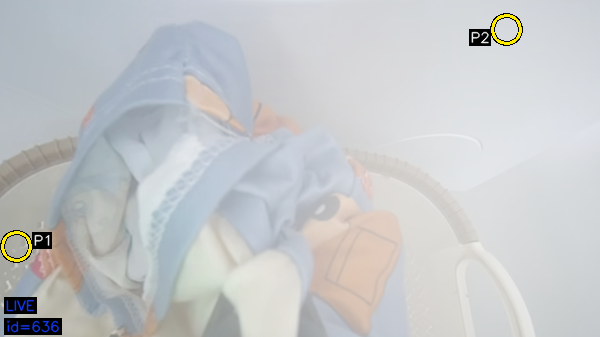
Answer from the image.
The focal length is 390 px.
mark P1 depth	19.5 cm
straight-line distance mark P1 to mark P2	27.4 cm
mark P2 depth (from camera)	19.3 cm
